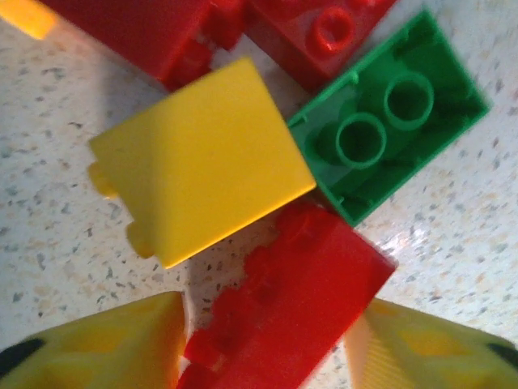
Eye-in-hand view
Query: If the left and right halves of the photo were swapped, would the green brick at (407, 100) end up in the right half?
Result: no
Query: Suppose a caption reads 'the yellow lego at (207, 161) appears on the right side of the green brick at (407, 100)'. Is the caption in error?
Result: yes
